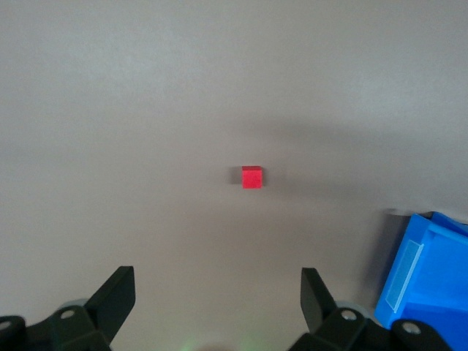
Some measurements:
The small bright red plastic cube has a width of 3.6 centimeters.
Along the camera's viewing axis, the small bright red plastic cube is 51.6 centimeters out.
